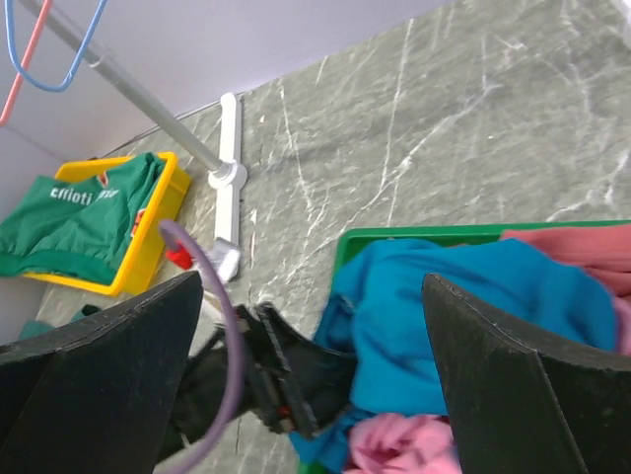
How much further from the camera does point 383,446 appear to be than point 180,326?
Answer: Around 16.9 centimetres, I think.
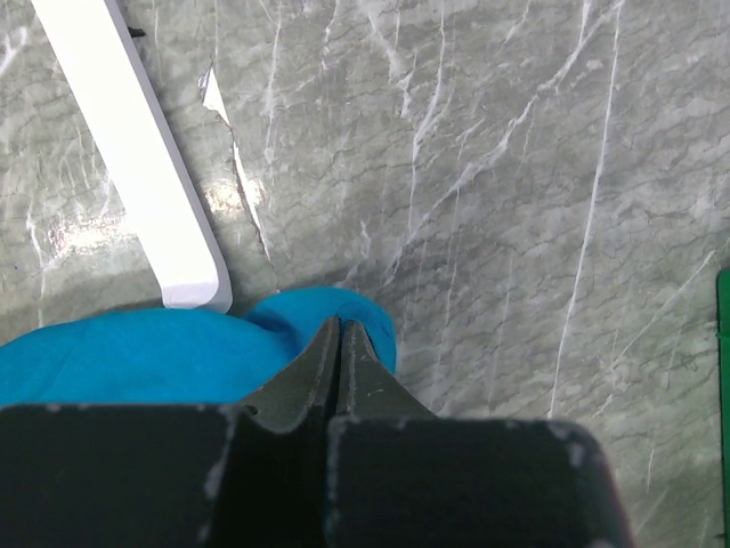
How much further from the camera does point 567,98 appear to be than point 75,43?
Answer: Around 4.9 centimetres, I think.
